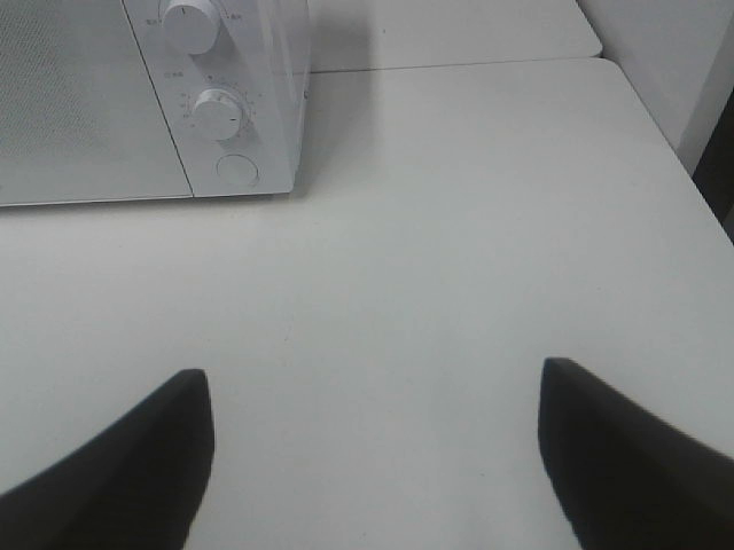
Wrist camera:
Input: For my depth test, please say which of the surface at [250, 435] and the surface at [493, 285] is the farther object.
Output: The surface at [493, 285]
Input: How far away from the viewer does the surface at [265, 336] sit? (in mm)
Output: 435 mm
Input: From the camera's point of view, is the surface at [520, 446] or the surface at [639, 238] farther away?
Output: The surface at [639, 238]
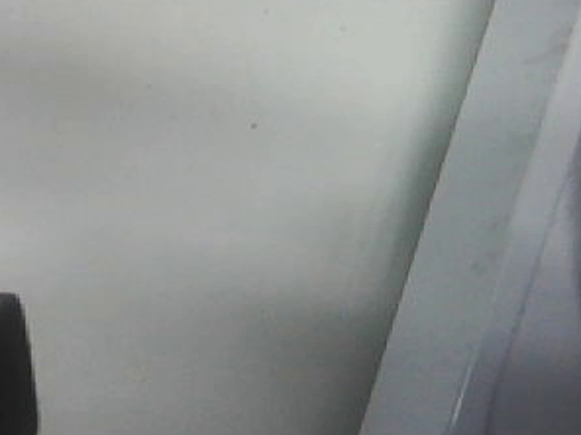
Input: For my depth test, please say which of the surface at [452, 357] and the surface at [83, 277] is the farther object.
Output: The surface at [83, 277]
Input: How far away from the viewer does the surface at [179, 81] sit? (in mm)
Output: 198 mm
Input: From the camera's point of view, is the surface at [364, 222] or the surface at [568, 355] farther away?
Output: The surface at [364, 222]
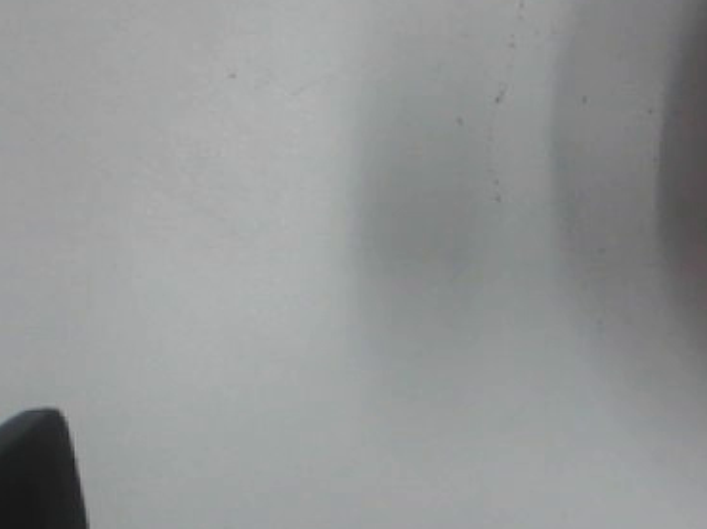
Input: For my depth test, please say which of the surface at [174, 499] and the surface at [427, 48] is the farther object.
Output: The surface at [174, 499]
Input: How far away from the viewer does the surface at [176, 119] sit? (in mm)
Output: 214 mm
